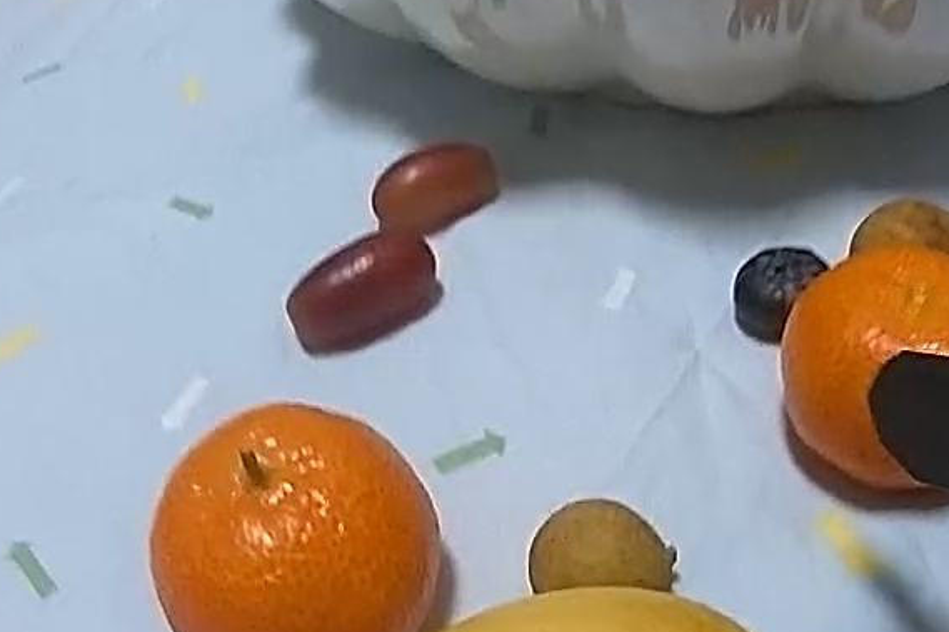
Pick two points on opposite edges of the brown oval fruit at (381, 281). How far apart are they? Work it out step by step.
Actual span: about 3.3 cm
Opposite edges: (291, 323), (432, 259)
Span in pixels = sqrt((432 - 291)^2 + (323 - 259)^2) = 155 px
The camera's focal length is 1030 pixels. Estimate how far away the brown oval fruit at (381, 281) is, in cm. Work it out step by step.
Distance = focal length * actual span / span in pixels = 1030 * 3.3 / 155 = 21.9 cm
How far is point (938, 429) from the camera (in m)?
0.13
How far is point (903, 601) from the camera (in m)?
0.17
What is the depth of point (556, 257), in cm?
23.0
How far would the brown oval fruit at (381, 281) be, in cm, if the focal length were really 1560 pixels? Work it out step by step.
Distance = focal length * actual span / span in pixels = 1560 * 3.3 / 155 = 33.2 cm
